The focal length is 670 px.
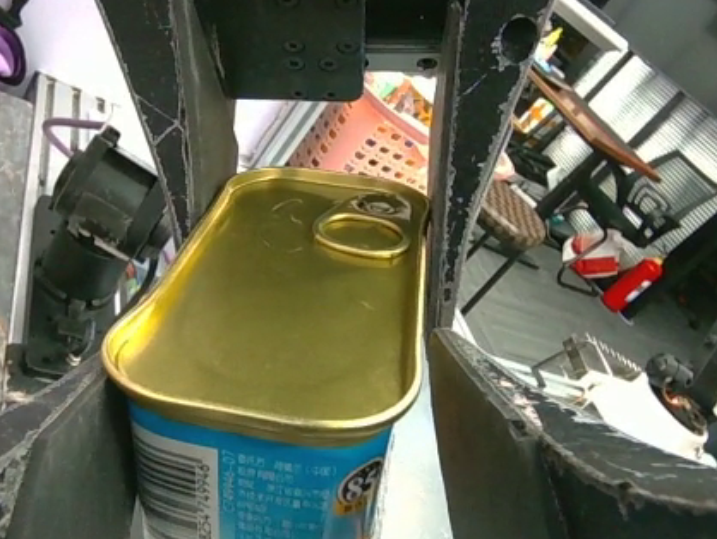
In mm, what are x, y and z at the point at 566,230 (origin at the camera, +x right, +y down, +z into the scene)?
(1189, -225, 3960)

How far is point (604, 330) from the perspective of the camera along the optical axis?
140.50 inches

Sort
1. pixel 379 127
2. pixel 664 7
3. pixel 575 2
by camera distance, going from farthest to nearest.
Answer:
pixel 664 7, pixel 575 2, pixel 379 127

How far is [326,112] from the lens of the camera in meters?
0.853

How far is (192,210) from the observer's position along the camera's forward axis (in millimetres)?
161

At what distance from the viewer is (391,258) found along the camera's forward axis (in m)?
0.154

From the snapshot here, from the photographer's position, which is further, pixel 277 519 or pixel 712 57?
pixel 712 57

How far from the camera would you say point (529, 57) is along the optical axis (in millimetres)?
141

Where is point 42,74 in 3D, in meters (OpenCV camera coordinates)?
(-0.363, -0.224, 0.730)

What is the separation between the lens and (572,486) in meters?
0.071

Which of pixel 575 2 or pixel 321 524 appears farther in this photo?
pixel 575 2

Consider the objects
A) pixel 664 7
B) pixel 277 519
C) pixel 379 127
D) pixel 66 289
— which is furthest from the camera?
pixel 664 7

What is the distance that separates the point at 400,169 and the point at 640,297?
11.905 ft

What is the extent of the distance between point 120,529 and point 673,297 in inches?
176.23

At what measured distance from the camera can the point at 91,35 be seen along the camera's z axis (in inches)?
28.42

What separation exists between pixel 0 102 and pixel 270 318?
65.8 centimetres

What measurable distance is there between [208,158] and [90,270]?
0.380m

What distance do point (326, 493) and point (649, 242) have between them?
4029mm

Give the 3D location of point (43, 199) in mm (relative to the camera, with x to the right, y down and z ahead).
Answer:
(-286, -63, 582)

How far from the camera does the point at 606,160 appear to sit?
353.7 centimetres

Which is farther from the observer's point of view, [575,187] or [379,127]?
[575,187]

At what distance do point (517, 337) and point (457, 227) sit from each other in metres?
2.810

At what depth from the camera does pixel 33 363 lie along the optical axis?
1.514 ft
